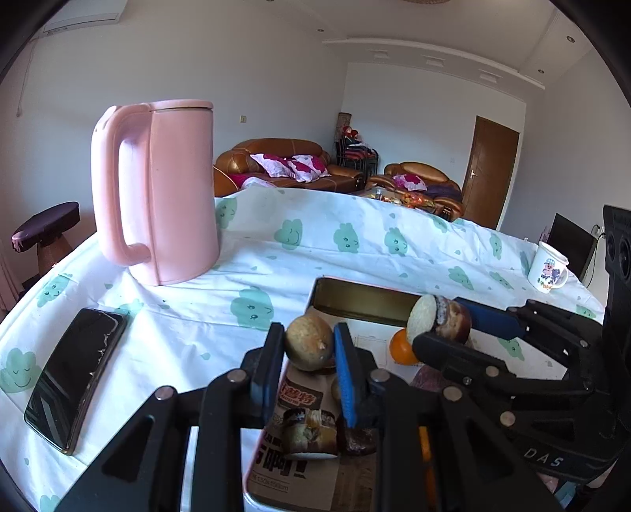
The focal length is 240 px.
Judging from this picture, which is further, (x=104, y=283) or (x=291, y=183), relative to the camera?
(x=291, y=183)

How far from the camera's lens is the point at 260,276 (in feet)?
0.93

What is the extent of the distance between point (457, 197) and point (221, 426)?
3.99m

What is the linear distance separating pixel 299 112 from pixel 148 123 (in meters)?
3.73

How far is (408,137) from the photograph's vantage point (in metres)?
3.63

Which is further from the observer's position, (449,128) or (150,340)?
(449,128)

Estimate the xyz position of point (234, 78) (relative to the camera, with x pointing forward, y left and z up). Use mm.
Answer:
(1987, 838, 2160)

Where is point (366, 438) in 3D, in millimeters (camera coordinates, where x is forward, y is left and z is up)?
(119, -36, -104)

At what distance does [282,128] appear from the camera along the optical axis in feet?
9.81

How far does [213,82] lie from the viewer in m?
1.82

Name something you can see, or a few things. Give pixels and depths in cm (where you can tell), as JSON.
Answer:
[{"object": "shallow tin", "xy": [355, 300], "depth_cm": 23.7}, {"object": "tall pink kettle", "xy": [165, 189], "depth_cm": 21.2}, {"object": "white mug", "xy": [548, 268]}, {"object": "orange", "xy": [398, 348], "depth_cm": 19.0}, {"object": "small round brown fruit", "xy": [308, 340], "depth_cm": 10.6}, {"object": "black phone", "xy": [75, 377]}]

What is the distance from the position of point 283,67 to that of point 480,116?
337.4 cm

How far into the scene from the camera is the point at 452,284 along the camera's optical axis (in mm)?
336

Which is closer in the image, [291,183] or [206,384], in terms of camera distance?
[206,384]

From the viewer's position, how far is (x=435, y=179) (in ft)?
10.97

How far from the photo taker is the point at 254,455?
86 millimetres

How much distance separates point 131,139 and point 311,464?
0.30 metres

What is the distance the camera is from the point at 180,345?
180 millimetres
